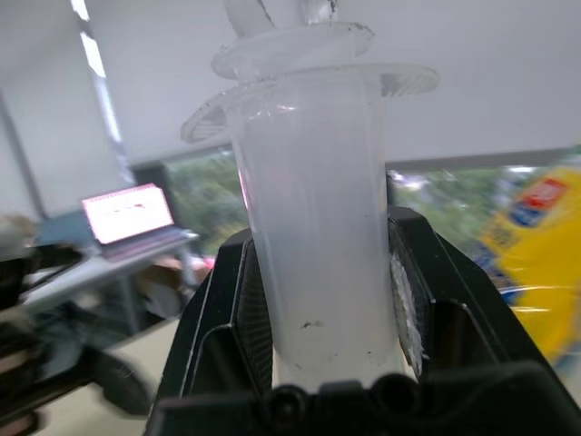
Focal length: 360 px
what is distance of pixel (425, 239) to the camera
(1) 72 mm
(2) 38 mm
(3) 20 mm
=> (1)
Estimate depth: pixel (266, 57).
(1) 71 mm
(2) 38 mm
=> (1)
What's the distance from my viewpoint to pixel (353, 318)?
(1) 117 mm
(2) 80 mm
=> (2)
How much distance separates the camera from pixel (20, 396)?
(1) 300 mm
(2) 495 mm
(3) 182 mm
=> (3)
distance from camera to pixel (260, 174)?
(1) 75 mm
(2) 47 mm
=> (1)
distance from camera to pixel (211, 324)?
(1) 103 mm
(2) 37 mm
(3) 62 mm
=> (3)
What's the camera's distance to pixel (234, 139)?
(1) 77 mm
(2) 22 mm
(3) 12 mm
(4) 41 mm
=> (1)
